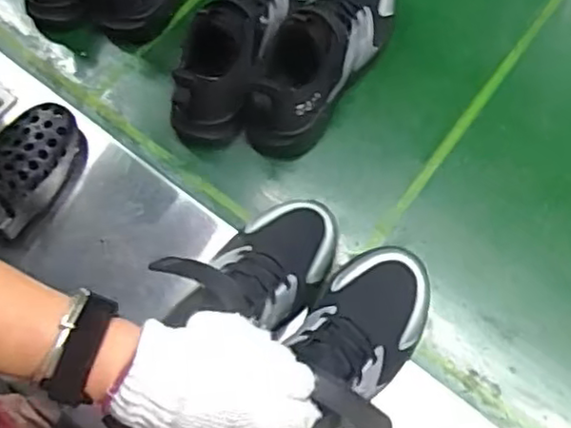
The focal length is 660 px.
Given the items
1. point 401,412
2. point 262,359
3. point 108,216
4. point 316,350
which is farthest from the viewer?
point 108,216

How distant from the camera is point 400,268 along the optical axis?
1.778 feet

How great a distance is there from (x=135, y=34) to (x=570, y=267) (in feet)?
1.735

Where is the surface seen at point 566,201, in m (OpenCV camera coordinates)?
(0.292, -0.014, 0.676)

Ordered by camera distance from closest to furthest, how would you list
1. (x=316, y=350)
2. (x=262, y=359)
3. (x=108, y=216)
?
(x=262, y=359)
(x=316, y=350)
(x=108, y=216)

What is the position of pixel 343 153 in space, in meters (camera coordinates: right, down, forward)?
(0.061, -0.064, 0.692)

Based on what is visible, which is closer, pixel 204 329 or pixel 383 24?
pixel 204 329

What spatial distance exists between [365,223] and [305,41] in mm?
196

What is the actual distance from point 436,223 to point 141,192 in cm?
30.2

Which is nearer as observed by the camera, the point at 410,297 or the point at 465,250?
the point at 410,297

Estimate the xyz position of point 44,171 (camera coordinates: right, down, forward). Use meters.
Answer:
(-0.230, -0.041, 0.634)

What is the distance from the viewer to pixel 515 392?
62.4 centimetres

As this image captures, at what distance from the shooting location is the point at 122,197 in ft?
2.212

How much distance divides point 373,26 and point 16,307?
0.462m

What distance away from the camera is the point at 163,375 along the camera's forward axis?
428 mm

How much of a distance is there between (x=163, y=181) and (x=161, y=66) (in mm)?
162

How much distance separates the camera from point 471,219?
26.55 inches

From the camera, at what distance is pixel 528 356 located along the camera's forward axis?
0.636 metres

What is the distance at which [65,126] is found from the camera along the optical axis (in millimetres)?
650

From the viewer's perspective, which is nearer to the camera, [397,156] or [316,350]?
[316,350]

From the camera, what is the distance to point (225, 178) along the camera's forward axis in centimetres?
69.3

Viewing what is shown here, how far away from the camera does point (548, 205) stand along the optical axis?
67.6 centimetres

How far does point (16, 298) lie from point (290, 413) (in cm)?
18.5
